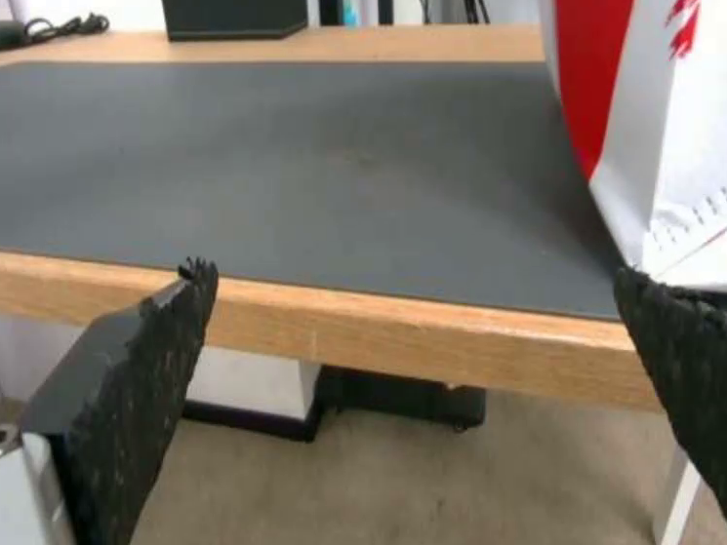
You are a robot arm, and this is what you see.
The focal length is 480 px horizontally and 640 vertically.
Camera distance of the point at (x=260, y=51)?
1. 21.0 cm
2. 45.7 cm
3. 31.0 cm
4. 67.4 cm
Answer: 4
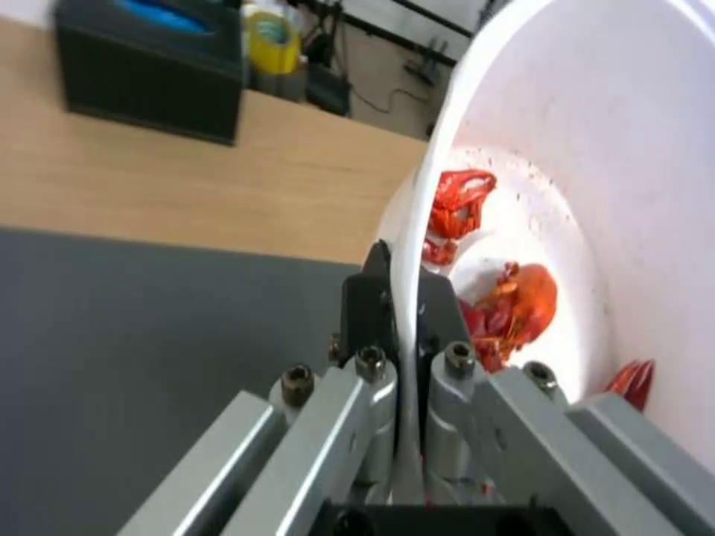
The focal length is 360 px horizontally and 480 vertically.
Camera distance of the point at (x=238, y=78)?
1. 167.7 cm
2. 89.5 cm
3. 47.7 cm
4. 314.6 cm
Answer: 3
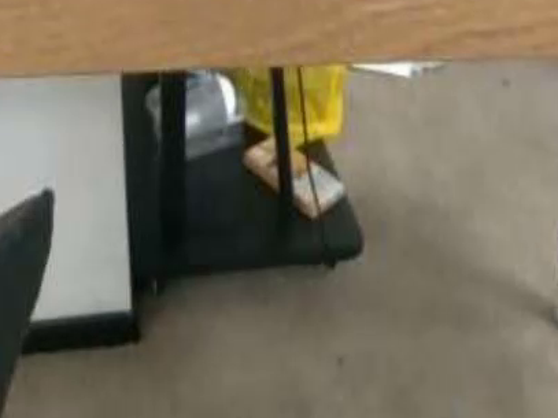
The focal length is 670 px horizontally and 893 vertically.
Camera distance of the point at (x=270, y=256)?
1. 123.0 cm
2. 241.9 cm
3. 475.8 cm
Answer: 1
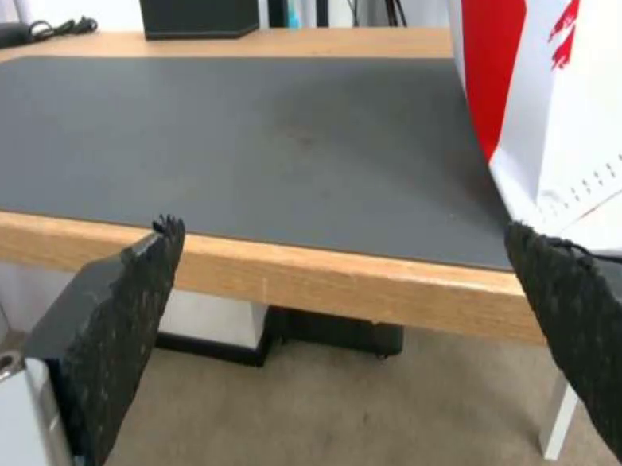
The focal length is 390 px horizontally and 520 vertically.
Camera distance of the point at (x=333, y=57)?
1. 31.7 cm
2. 56.8 cm
3. 182.6 cm
4. 101.9 cm
Answer: 2
